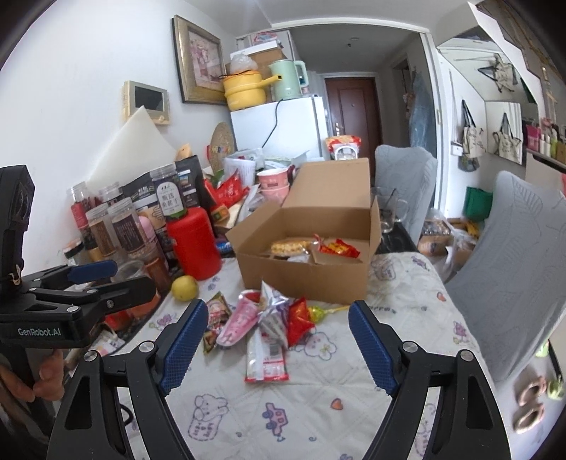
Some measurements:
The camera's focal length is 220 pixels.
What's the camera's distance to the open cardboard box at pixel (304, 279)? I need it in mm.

347 millimetres

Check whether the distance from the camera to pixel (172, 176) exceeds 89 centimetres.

no

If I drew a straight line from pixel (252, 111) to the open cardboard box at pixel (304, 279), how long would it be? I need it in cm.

101.6 centimetres

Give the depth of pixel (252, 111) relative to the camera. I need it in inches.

39.5 inches

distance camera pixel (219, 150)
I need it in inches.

30.7 inches

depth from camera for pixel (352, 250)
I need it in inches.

16.6 inches

